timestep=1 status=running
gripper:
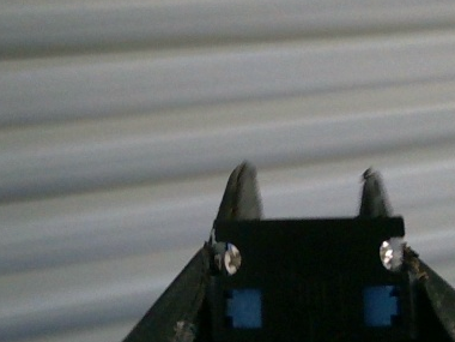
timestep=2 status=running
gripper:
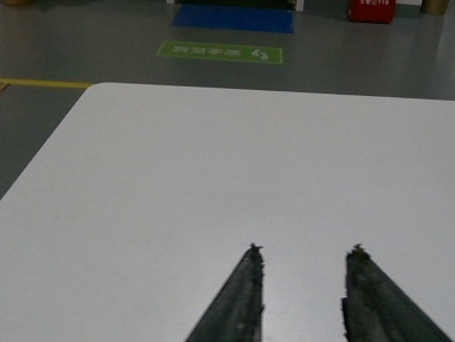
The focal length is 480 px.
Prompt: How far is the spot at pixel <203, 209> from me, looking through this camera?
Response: 470 mm.

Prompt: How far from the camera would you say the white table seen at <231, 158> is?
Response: 551 mm.

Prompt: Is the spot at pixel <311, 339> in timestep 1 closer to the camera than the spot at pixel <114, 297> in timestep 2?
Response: Yes.

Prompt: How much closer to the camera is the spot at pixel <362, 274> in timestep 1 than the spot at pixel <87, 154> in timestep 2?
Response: 476 mm.

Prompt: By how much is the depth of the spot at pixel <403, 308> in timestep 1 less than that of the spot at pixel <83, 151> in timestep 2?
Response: 480 mm.

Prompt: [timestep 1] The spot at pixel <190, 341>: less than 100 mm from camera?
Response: Yes.

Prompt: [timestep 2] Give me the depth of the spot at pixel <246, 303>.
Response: 80 mm.

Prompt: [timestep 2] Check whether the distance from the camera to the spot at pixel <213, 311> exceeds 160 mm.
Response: No.

